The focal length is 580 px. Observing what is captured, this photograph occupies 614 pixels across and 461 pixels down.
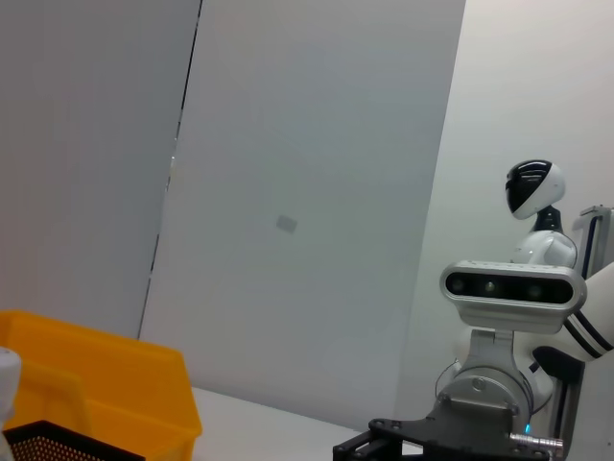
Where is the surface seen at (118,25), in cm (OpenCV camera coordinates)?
(-22.6, -25.9, 73.4)

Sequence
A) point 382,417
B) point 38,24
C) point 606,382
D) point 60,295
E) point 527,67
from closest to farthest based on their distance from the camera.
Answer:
point 38,24 < point 60,295 < point 382,417 < point 606,382 < point 527,67

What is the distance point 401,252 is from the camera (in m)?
0.84

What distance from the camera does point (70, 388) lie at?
0.39 m

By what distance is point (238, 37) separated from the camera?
90.6cm

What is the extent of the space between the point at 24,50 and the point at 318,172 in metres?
0.42

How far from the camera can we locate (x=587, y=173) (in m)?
2.43

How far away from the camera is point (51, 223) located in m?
0.67

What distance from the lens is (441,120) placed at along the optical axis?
2.781ft

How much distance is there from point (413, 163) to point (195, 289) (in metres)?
0.38

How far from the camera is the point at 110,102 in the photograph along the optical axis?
29.18 inches

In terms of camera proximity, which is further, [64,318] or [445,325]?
[445,325]

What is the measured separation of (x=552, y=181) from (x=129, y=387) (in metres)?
1.77

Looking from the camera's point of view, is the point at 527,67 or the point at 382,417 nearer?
the point at 382,417

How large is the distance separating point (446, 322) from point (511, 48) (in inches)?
46.99

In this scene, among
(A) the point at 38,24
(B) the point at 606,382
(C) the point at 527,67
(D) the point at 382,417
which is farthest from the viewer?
(C) the point at 527,67

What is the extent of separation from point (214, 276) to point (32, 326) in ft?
1.18

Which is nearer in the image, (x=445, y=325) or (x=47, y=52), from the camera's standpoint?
(x=47, y=52)

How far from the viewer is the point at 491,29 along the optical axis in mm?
2507

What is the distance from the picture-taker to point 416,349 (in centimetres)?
253.4

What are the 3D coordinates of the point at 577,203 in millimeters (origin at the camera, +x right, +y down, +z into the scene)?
(1141, -125, 2436)

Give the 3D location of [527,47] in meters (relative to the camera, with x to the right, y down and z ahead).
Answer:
(0.951, -0.781, 2.480)
